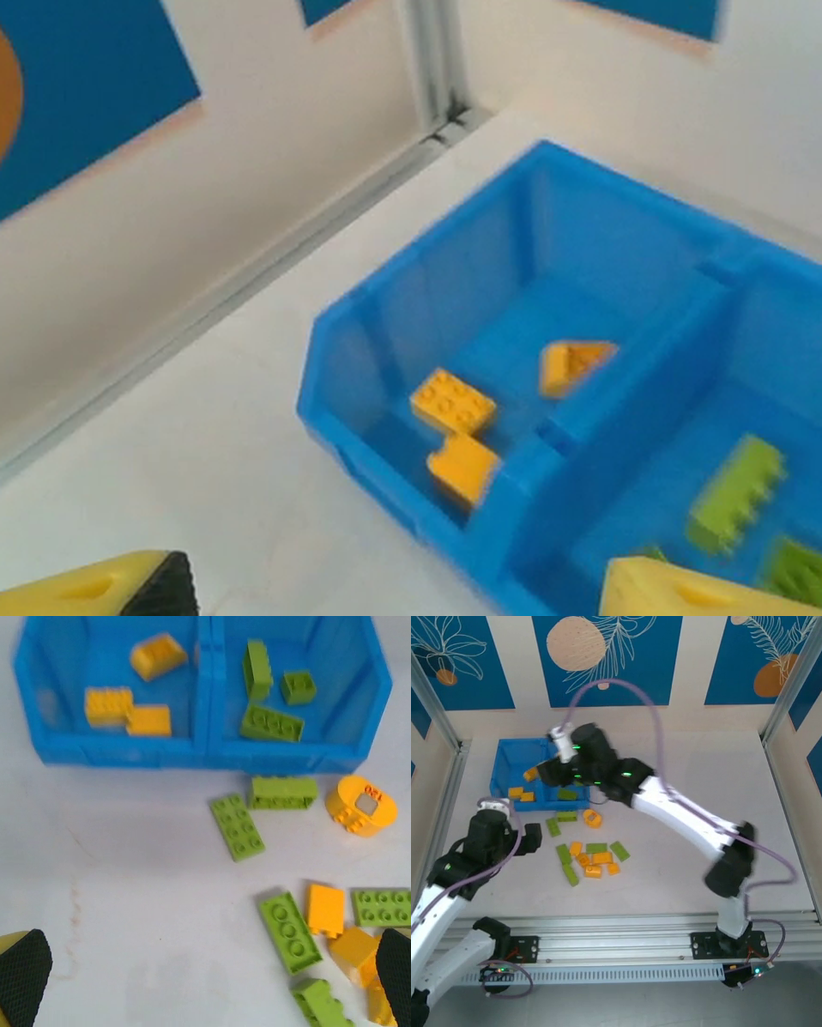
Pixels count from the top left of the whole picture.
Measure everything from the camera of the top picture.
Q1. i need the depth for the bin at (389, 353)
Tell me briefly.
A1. Estimated at 482 mm.

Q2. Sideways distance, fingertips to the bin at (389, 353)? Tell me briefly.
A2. Around 2 mm left.

